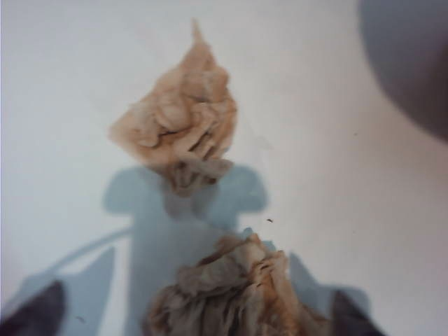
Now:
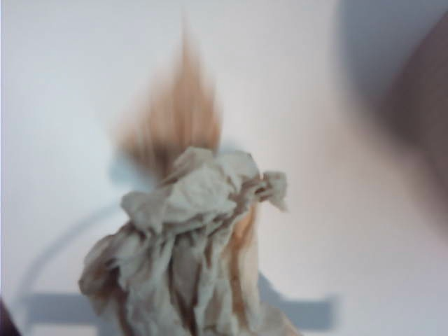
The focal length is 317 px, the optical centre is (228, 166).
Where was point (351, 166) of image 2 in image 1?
[404, 146]
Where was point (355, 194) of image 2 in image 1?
[411, 181]
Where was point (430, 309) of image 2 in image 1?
out of view
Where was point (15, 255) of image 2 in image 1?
out of view
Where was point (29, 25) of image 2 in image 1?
out of view
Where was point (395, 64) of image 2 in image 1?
out of view
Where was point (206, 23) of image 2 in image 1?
out of view
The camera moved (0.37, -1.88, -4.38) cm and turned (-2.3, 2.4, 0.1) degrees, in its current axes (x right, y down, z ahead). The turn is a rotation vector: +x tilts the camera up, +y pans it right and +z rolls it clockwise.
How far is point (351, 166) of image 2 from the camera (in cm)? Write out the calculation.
Match in image 1: (404, 146)
Lens distortion: small
With the camera's turn undone = (404, 146) rotated by (2.3, -2.4, -0.1) degrees = (388, 133)
Parallax in x = 388 - 351 = 37 px
Pixels from centre = 388 - 228 = 160 px
Depth = (focal length * move right - pixels from centre * move ahead) / parallax = (317 * 0.37 - 160 * (-4.38)) / 37 = (117.29 - (-700.8)) / 37 = 818.09 / 37 = 22.1 cm
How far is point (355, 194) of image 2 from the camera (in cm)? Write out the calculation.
Match in image 1: (411, 181)
Lens distortion: small
With the camera's turn undone = (411, 181) rotated by (2.3, -2.4, -0.1) degrees = (394, 168)
Parallax in x = 394 - 355 = 39 px
Pixels from centre = 394 - 228 = 166 px
Depth = (focal length * move right - pixels from centre * move ahead) / parallax = (317 * 0.37 - 166 * (-4.38)) / 39 = (117.29 - (-727.08)) / 39 = 844.37 / 39 = 21.7 cm
